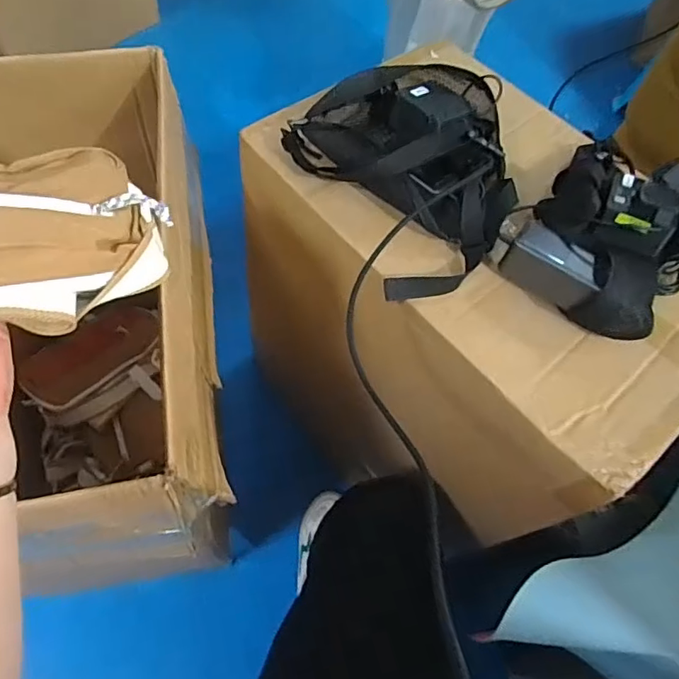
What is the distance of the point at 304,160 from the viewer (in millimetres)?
665

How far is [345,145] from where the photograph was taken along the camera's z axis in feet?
2.085

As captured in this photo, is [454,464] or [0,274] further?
[454,464]

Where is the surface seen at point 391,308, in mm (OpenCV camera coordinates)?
(59, -38, 618)

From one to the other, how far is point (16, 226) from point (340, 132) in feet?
1.347

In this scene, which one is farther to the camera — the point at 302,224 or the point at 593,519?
the point at 593,519

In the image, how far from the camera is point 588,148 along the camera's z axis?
0.718 m

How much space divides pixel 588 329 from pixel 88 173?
0.531 m

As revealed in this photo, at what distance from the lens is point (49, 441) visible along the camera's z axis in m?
1.027

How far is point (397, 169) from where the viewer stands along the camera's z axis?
2.001 feet

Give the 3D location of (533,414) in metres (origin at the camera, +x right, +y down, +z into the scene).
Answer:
(0.192, 0.073, 0.551)

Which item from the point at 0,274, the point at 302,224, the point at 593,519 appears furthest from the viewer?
the point at 593,519

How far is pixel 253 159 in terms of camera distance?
681 millimetres

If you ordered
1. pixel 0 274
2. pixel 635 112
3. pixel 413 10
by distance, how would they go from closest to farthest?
pixel 0 274
pixel 635 112
pixel 413 10

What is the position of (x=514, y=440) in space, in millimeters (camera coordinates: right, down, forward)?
(183, 105, 584)

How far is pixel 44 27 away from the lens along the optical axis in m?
1.519

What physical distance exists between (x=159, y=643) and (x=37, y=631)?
0.736 ft

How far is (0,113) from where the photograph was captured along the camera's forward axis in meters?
0.708

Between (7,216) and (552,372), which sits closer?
(7,216)

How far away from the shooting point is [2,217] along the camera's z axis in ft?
1.107

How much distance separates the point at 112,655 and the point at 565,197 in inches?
42.85

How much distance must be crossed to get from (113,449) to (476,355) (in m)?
0.730

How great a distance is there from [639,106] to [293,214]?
2.092ft
